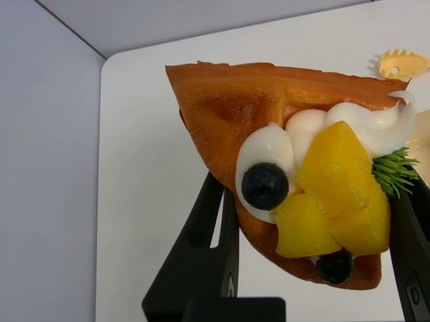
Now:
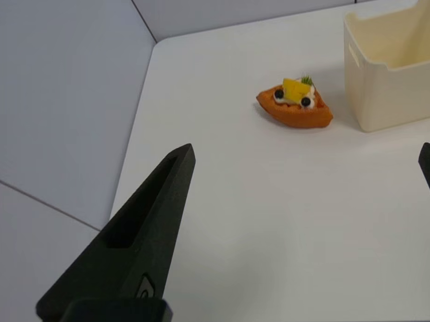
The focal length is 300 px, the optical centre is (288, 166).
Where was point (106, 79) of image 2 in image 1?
[48, 168]
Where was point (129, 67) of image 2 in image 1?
[76, 125]
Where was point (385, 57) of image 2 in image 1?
[418, 133]
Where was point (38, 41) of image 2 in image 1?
out of view
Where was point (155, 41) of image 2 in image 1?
[103, 58]
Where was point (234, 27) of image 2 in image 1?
[209, 37]
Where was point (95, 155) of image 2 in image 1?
[60, 280]
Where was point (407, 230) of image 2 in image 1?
out of view
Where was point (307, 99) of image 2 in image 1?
hidden
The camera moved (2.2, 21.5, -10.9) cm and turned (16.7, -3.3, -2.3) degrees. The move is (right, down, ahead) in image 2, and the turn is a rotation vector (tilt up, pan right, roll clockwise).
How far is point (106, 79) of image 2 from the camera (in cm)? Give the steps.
Match in image 1: (48, 168)
Lens distortion: small
Without the rotation = (48, 168) rotated by (-16.7, 3.3, 2.3) degrees = (65, 247)
Shift in y = 247 − 79 = 168 px
Pixels from centre = 247 − 166 = 81 px
Depth = (focal length × move down − pixels from centre × move ahead) ÷ shift = (300 × 21.5 − 81 × (-10.9)) ÷ 168 = (6450 − (-882.9)) ÷ 168 = 7332.9 ÷ 168 = 43.6 cm
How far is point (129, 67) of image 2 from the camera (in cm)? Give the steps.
Match in image 1: (76, 125)
Lens distortion: small
Without the rotation = (76, 125) rotated by (-16.7, 3.3, 2.3) degrees = (101, 205)
Shift in y = 205 − 67 = 138 px
Pixels from centre = 205 − 166 = 39 px
Depth = (focal length × move down − pixels from centre × move ahead) ÷ shift = (300 × 21.5 − 39 × (-10.9)) ÷ 138 = (6450 − (-425.1)) ÷ 138 = 6875.1 ÷ 138 = 49.8 cm
